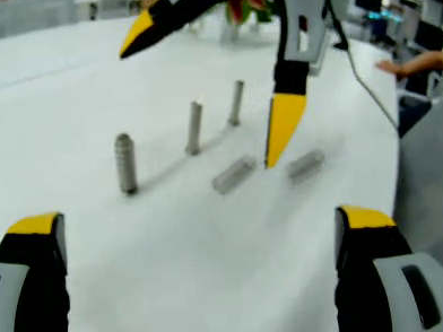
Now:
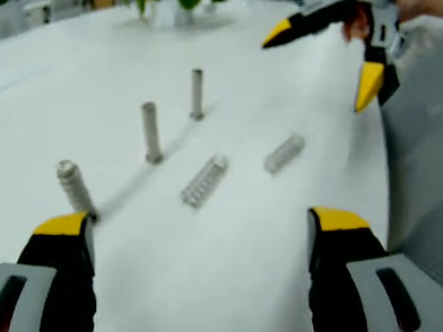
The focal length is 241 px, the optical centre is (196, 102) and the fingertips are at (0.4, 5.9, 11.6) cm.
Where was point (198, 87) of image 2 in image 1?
[238, 97]
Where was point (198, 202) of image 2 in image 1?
[226, 191]
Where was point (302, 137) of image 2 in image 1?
[323, 153]
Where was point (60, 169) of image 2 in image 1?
[117, 140]
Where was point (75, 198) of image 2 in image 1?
[124, 167]
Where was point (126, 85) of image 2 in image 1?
[170, 86]
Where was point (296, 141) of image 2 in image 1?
[317, 156]
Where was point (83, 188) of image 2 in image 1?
[133, 160]
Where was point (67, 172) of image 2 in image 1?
[123, 143]
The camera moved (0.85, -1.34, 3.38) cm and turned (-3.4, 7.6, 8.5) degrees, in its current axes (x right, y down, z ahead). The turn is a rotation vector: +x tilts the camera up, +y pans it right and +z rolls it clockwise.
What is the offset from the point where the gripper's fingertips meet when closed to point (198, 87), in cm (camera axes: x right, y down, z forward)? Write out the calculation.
In image 1: (238, 97)
Lens distortion: small
Corrected for the turn = (238, 97) rotated by (3.4, -7.6, -8.5) degrees = (204, 79)
Parallax in y = 79 − 87 = -8 px, too small to triangulate
Depth ≈ 25.4 cm
Right of the camera = (x − centre x) × depth / focal length = (198 − 196) × 25.4 / 241 = 0.2 cm
Down from the camera = (y − centre y) × depth / focal length = (87 − 102) × 25.4 / 241 = -1.6 cm
From the fingertips = (right, down, depth) − fingertips = (0.2, -1.6, 25.4) − (0.4, 5.9, 11.6) = (-0.2, -7.5, 13.8) cm
Between the fingers? no
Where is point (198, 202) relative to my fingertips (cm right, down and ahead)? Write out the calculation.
In image 1: (226, 191)
Lens distortion: small
Corrected for the turn = (226, 191) rotated by (3.4, -7.6, -8.5) degrees = (205, 171)
Parallax in y = 171 − 202 = -31 px
Pixels from centre = 171 − 102 = 69 px
Depth = (focal length × move down − pixels from centre × move ahead) / parallax = (241 × (-1.34) − 69 × 3.38) / (-31) = (-322.94 − 233.22) / (-31) = -556.16 / (-31) = 17.9 cm
Right of the camera ≈ 0.2 cm
Down from the camera ≈ 7.9 cm
From the fingertips = (right, down, depth) − fingertips = (0.2, 7.9, 17.9) − (0.4, 5.9, 11.6) = (-0.2, 2.0, 6.3) cm
Between the fingers? no
